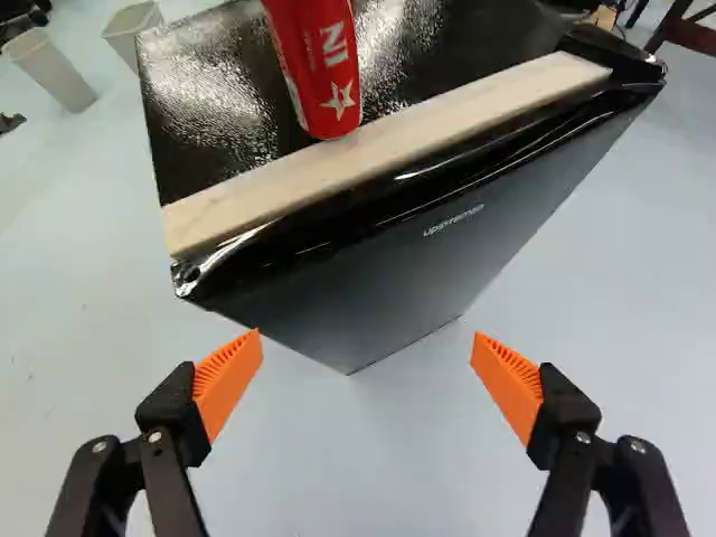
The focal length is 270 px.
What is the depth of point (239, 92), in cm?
29.1
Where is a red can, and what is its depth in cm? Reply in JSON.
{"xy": [318, 73], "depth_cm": 19.3}
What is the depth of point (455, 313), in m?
0.866
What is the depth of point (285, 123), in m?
0.263
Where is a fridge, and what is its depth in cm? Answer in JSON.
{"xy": [380, 262], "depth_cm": 28.1}
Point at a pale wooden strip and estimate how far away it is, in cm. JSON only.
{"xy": [380, 152], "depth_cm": 22.6}
